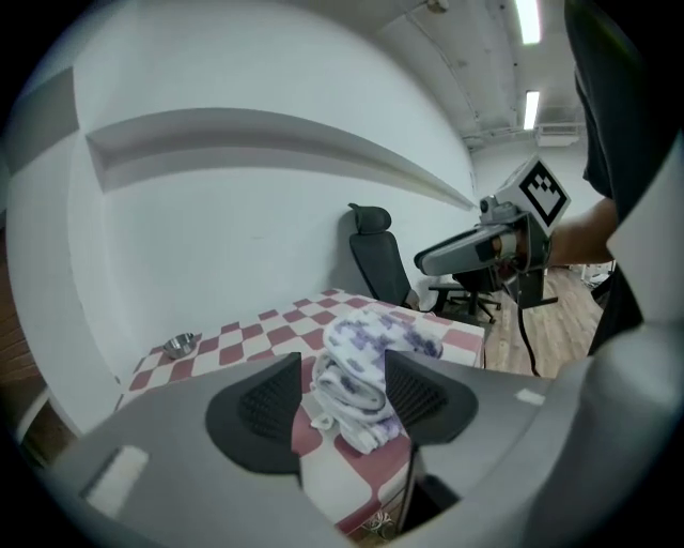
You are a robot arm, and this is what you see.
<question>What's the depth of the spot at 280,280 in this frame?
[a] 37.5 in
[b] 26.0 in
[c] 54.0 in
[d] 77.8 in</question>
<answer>b</answer>
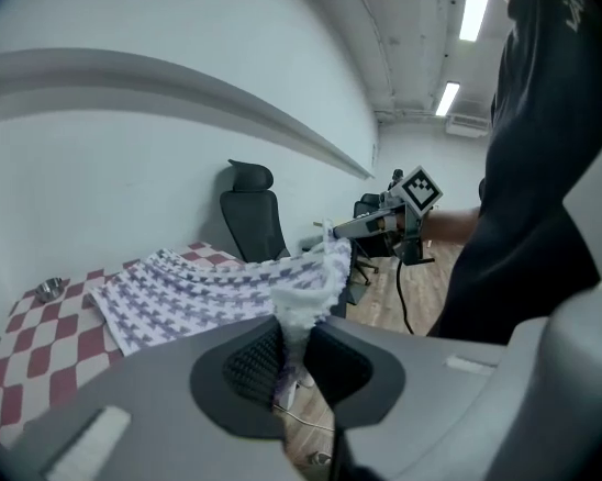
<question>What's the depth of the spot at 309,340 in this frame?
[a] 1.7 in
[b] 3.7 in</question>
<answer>b</answer>
